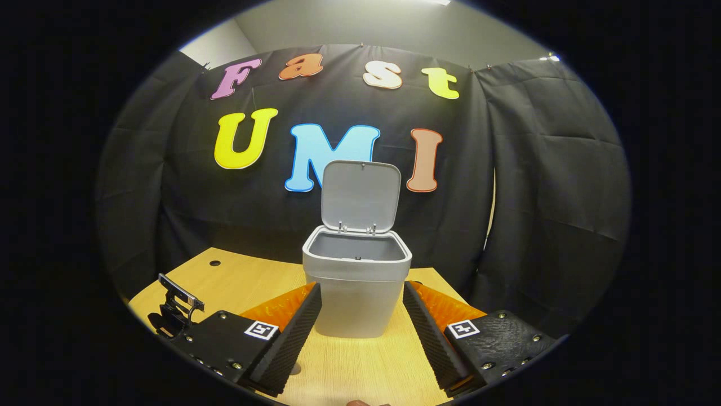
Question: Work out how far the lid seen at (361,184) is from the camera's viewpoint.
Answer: The lid seen at (361,184) sits about 414 millimeters away.

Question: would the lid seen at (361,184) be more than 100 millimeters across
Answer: yes

